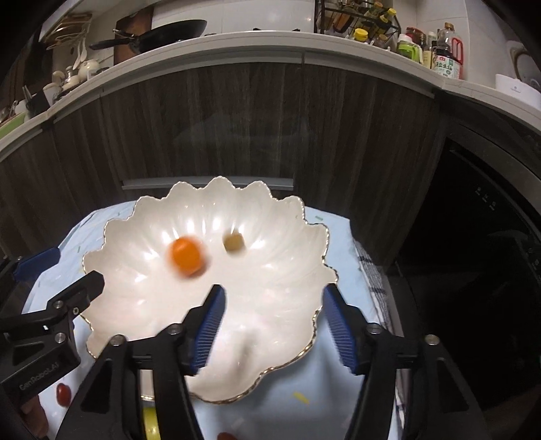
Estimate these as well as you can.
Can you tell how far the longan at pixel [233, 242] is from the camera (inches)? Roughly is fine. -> 11 in
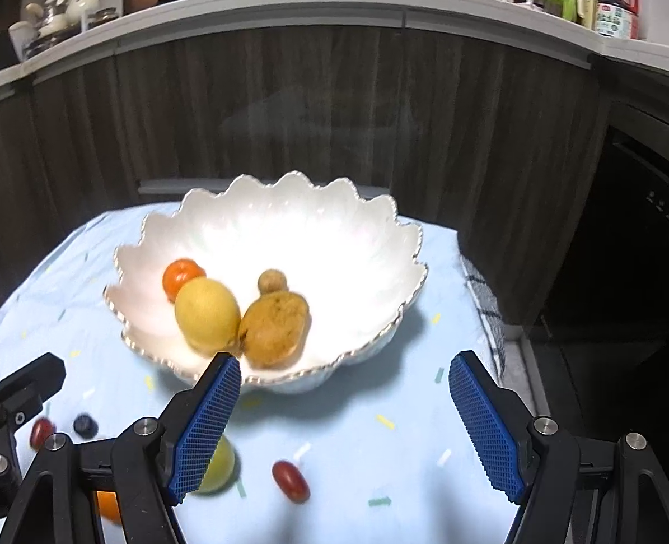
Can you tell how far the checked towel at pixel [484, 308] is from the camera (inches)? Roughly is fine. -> 13 in
